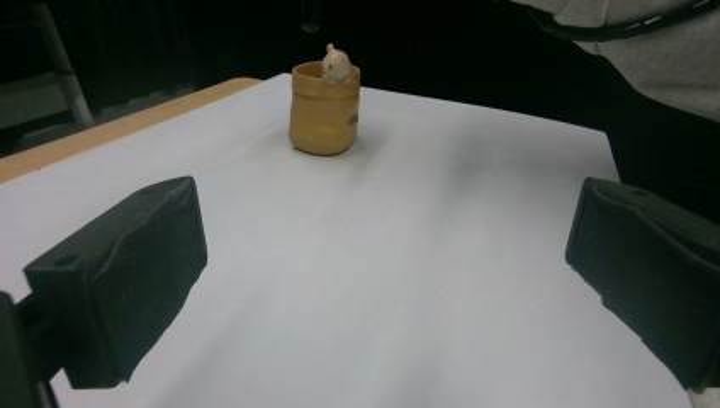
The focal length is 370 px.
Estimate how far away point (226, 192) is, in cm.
32.2
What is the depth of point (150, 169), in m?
0.350
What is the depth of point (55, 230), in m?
0.268
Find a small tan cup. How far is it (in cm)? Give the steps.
Pixel: (326, 102)
Edge pixels: (292, 106), (356, 110)
Size in pixels = √((356 − 292)² + (110 − 106)²) = 64 px
Real size ≈ 6.5 cm
Distance from the camera = focal length × real size / size in pixels = 370 × 6.5 / 64 = 37.6 cm
